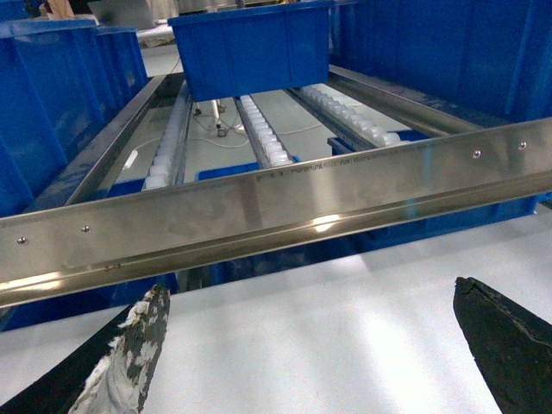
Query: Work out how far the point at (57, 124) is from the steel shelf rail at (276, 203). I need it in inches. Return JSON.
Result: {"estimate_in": 11.4}
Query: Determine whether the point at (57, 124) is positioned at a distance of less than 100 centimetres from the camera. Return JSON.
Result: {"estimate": true}
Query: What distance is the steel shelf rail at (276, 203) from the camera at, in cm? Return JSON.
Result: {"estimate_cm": 35.1}
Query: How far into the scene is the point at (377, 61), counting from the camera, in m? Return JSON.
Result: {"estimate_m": 0.717}
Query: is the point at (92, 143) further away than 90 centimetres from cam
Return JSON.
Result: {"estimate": false}
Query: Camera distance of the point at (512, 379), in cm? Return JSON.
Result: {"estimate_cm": 8.0}
